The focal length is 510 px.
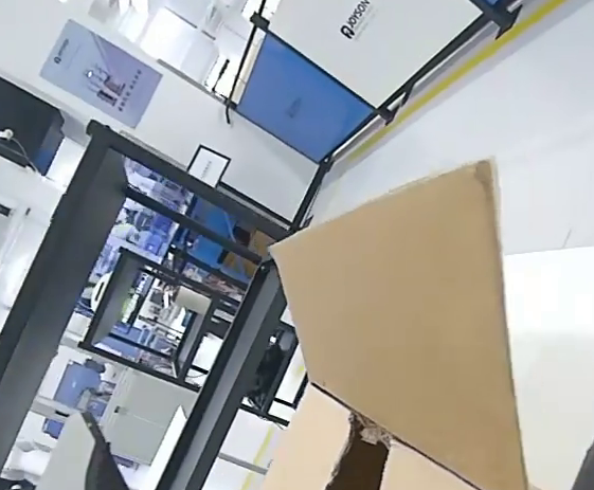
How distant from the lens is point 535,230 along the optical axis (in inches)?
64.36

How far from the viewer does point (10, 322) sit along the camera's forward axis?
775mm

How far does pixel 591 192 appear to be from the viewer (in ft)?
4.83

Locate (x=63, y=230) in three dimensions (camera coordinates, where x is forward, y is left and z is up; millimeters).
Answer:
(823, 347, 11)

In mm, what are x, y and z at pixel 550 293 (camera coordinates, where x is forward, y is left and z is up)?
(453, -232, -46)

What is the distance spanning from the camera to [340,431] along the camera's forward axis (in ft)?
1.10

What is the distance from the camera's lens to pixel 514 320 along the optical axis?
0.48 m

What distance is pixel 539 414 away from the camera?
0.38 m

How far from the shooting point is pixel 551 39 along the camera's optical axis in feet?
7.42

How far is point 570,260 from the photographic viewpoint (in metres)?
0.45

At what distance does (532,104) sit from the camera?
6.934ft
